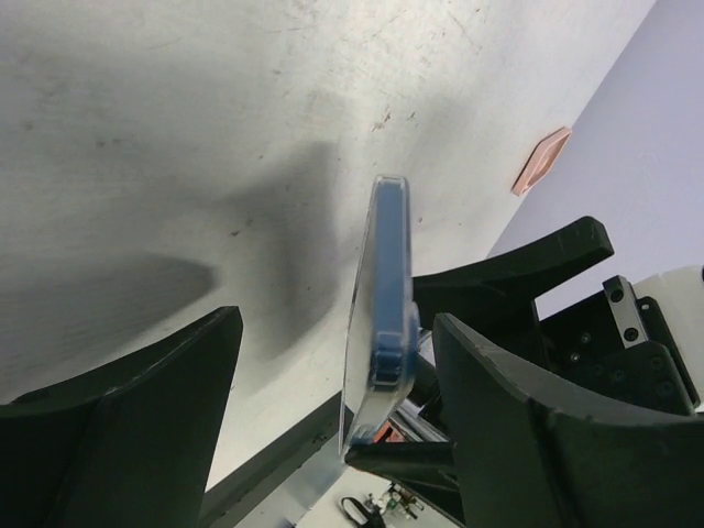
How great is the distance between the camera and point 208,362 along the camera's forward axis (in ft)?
0.40

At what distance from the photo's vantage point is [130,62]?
86 millimetres

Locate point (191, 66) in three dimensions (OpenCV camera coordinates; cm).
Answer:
(-3.6, -4.6, 9.8)

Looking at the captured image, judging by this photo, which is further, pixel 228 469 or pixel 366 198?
pixel 228 469

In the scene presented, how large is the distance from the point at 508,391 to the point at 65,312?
0.11 meters

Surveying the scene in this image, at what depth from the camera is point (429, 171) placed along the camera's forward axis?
0.27 metres

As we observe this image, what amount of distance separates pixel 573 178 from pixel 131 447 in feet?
2.67

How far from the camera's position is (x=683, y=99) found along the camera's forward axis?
655 millimetres

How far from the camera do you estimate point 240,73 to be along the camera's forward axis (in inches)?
4.32

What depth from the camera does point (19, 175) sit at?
8.2 centimetres

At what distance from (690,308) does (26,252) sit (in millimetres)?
226

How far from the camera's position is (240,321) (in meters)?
0.16

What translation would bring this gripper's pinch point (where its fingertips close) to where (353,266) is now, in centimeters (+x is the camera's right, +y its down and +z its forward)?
(0.7, -1.8, 11.2)

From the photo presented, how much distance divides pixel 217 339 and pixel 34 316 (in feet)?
0.15

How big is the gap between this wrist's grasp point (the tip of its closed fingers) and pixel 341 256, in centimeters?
9.0

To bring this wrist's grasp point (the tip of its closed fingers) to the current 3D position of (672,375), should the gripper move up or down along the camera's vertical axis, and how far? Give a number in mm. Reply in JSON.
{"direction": "down", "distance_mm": 23}

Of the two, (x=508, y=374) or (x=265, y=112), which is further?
(x=265, y=112)

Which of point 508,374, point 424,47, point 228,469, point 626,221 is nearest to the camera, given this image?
point 508,374

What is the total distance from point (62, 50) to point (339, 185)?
120mm

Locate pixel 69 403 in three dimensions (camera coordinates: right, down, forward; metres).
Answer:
(-0.044, 0.021, 0.068)

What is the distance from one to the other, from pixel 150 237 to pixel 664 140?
80.8 cm

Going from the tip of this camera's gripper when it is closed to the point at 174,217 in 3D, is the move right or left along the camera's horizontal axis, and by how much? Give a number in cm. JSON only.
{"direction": "left", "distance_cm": 4.4}

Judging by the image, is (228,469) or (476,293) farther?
(228,469)

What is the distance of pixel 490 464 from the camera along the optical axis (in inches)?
3.60

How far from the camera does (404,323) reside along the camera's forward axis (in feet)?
0.38

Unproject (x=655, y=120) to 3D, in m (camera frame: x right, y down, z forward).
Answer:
(0.483, -0.235, 0.676)

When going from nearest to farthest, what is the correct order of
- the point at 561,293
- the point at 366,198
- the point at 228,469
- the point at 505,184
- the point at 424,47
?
the point at 424,47 < the point at 366,198 < the point at 228,469 < the point at 505,184 < the point at 561,293
